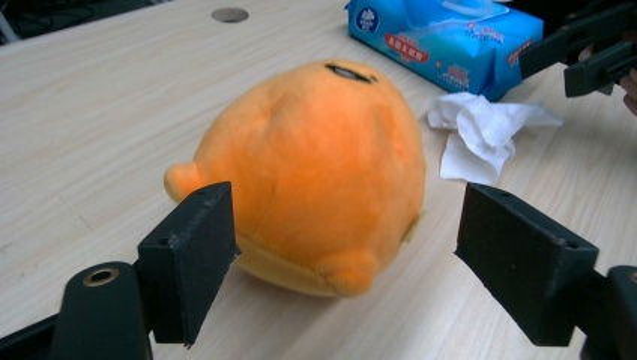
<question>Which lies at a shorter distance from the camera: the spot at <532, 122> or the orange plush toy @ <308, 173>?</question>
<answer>The orange plush toy @ <308, 173></answer>
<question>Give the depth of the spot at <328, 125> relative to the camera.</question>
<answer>142 mm</answer>
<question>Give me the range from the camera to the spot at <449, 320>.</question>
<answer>197 mm</answer>
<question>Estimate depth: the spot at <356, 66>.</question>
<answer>183 mm</answer>
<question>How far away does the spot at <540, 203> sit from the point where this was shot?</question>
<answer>266 mm</answer>
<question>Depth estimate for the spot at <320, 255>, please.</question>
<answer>137 mm</answer>
